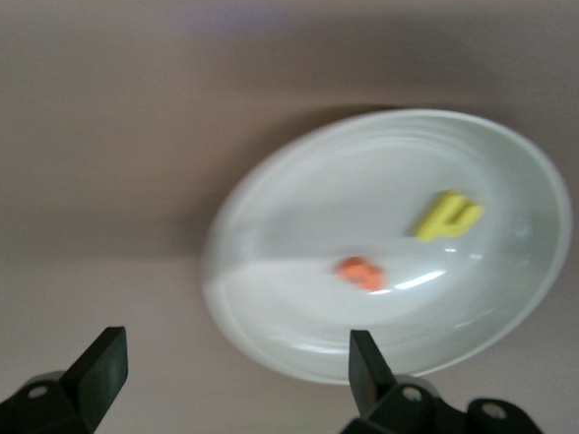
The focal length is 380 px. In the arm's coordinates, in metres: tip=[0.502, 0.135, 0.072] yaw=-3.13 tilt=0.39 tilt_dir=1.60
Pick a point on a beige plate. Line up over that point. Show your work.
Beige plate: pixel (274, 217)
Spot straight below the gripper: (245, 245)
Offset right in the picture ≈ 0.017 m
Offset up in the picture ≈ 0.016 m
Picture right, in the arm's axes = (cos(yaw), sin(yaw)) = (cos(-3.13), sin(-3.13)) = (-1.000, -0.012)
Picture up, in the arm's axes = (-sin(yaw), cos(yaw)) = (0.012, -1.000)
Move = offset right × picture right + offset up × picture up = 0.017 × (-1.000, -0.012) + 0.016 × (0.012, -1.000) = (-0.017, -0.016) m
Target = tip + move = (0.502, 0.135) + (-0.017, -0.016) = (0.485, 0.119) m
Distance to move = √((-0.017)² + (-0.016)²) = 0.023 m
Lined up before the move (within 0.02 m)? 0.023 ≥ 0.02, so no
